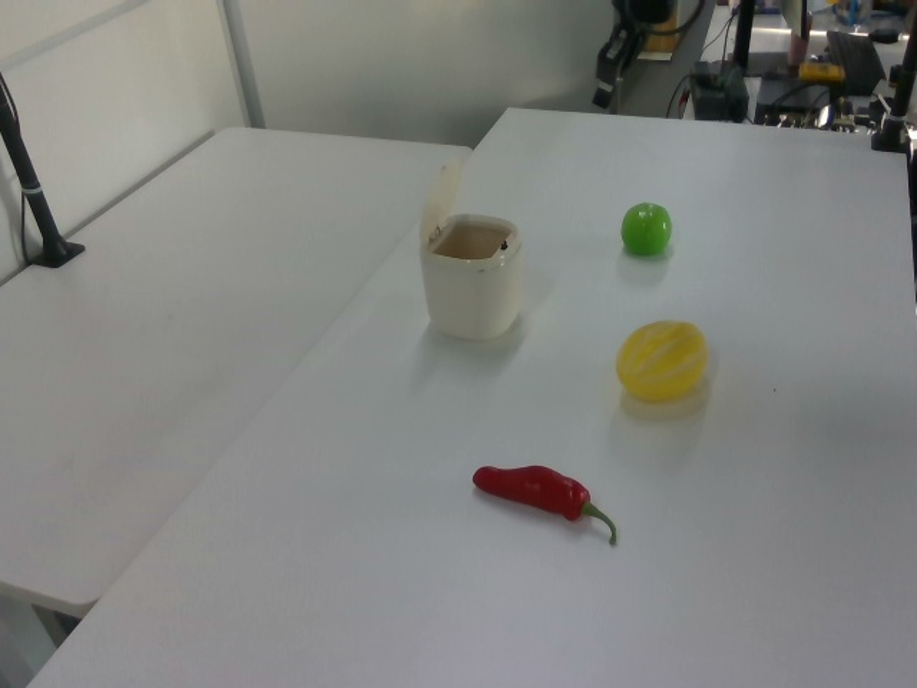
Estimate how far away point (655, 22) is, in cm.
99.6
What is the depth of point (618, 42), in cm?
101.0
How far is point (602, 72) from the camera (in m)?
1.056
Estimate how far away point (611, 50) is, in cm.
100.9
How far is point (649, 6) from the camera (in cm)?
98.1
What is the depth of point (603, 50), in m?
1.009
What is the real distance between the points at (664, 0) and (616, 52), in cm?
7.4
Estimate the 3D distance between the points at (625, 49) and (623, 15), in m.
0.041
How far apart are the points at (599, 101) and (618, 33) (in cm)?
10.3
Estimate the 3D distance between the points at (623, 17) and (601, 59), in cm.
5.1
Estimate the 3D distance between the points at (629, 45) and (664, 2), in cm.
6.2
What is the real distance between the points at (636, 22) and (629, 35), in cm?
1.6
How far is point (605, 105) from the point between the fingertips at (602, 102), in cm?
1.0
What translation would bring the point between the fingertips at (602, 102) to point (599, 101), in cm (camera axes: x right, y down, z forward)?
-0.6, 0.2, -1.4
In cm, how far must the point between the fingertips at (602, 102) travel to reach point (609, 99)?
1.7
